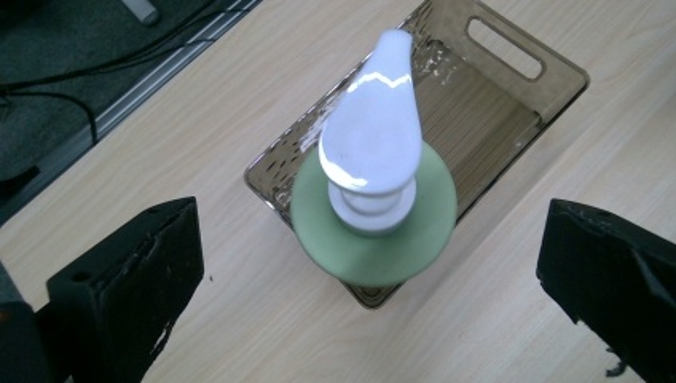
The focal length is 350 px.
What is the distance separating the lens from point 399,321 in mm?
322

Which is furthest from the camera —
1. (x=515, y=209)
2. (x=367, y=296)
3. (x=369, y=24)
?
(x=369, y=24)

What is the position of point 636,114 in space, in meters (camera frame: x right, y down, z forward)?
(0.300, -0.078, 0.345)

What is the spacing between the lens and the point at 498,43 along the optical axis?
377mm

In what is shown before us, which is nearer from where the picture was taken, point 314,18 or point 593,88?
point 593,88

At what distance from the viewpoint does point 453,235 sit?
0.335m

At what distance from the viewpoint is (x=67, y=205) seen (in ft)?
1.262

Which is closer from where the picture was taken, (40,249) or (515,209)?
(515,209)

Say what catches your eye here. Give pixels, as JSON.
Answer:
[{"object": "green pump bottle", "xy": [375, 232]}]

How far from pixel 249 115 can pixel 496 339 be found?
0.334 meters

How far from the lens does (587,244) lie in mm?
74

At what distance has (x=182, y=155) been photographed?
384mm

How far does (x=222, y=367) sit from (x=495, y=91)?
390mm

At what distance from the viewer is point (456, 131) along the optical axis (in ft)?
1.169

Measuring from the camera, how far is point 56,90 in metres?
1.151

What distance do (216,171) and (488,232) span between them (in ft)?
0.942

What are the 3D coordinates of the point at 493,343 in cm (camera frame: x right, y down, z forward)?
(14.0, 13.7, 30.9)

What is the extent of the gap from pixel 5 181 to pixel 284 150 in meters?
1.203
